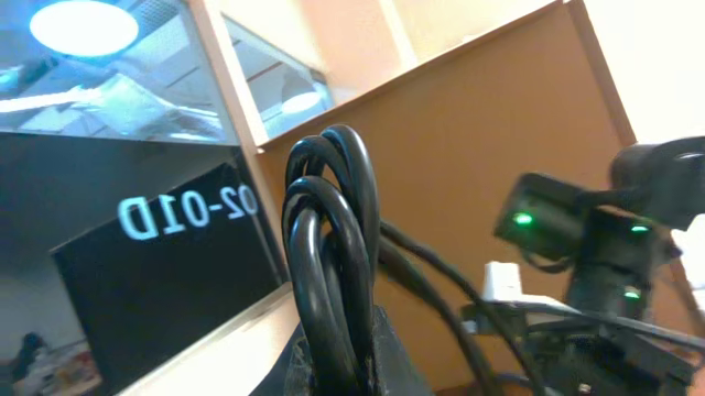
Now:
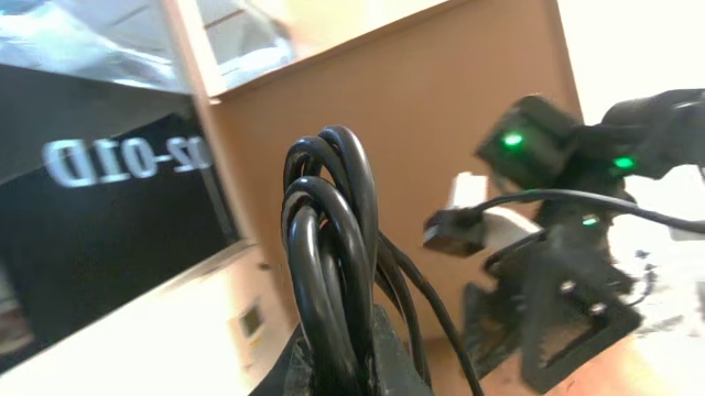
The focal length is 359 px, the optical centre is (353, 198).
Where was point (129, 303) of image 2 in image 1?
[188, 347]
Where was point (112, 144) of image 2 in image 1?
[172, 198]
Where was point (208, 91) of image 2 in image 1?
[254, 141]
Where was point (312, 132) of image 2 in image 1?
hidden
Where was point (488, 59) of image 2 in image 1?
[522, 89]
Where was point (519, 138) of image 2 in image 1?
moved
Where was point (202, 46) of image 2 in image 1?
[247, 102]
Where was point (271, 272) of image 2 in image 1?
hidden
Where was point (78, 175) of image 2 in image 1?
[144, 229]
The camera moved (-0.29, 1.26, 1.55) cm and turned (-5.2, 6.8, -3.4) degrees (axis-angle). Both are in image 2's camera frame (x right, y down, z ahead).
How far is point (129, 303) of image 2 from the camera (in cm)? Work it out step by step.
Same point in image 1: (188, 347)
Lens distortion: small
With the camera's turn undone = (188, 347) rotated by (5.2, -6.8, 3.4) degrees = (132, 307)
Shift in y = 307 - 303 = 4 px, too small to triangulate
Estimated depth: about 64.5 cm
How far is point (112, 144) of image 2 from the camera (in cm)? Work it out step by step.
Same point in image 1: (172, 198)
Lens distortion: small
With the camera's turn undone = (172, 198) rotated by (5.2, -6.8, 3.4) degrees = (115, 151)
Shift in y = 151 - 144 = 7 px, too small to triangulate
Estimated depth: about 70.9 cm
